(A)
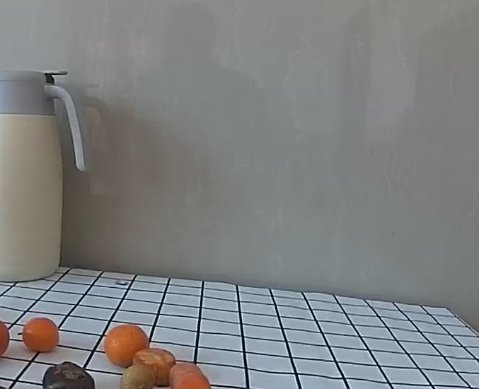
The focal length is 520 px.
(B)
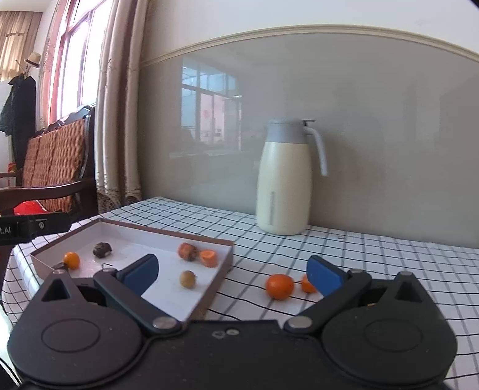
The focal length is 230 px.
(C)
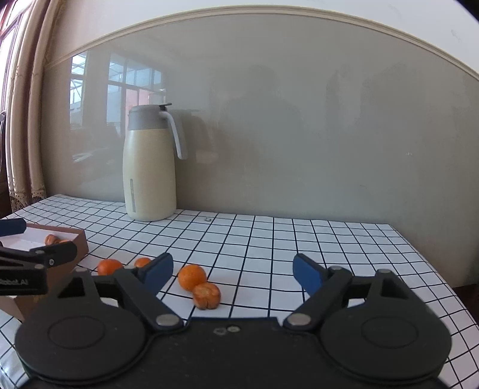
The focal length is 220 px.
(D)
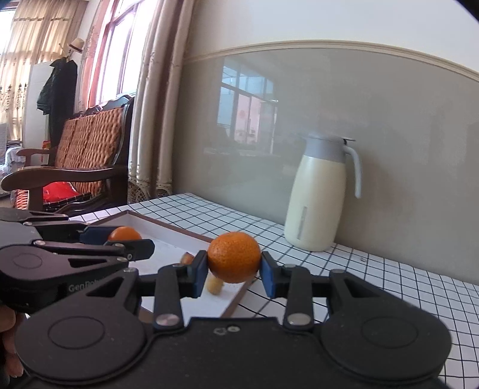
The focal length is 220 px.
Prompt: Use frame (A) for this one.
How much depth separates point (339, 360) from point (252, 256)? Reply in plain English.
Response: It's 9.4 inches deeper.

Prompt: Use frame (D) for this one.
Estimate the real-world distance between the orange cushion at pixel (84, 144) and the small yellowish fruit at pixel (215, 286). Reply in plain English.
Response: Best guess: 54.9 inches.

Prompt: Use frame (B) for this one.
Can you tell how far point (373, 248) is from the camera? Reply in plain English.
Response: That's 18.2 inches.

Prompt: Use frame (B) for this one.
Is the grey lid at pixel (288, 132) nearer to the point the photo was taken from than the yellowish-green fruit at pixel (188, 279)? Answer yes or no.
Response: No

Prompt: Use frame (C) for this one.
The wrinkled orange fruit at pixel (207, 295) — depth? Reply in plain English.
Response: About 10.2 inches.

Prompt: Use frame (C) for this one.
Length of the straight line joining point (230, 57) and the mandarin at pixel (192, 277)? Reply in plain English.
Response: About 20.2 inches, straight-line.

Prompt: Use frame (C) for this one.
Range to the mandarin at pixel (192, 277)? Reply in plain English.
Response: Looks like 11.2 inches.

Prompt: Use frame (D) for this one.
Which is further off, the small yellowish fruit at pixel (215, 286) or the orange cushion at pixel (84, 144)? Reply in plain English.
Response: The orange cushion, by depth.

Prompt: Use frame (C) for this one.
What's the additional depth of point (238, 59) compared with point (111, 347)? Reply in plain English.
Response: Point (238, 59) sits 17.2 inches further back.

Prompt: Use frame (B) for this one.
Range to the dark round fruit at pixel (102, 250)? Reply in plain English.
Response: 15.2 inches from the camera.

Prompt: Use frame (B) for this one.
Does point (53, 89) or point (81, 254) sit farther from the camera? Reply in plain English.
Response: I think point (53, 89).

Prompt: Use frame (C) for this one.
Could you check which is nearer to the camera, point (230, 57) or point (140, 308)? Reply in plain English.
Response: Point (140, 308) is closest.

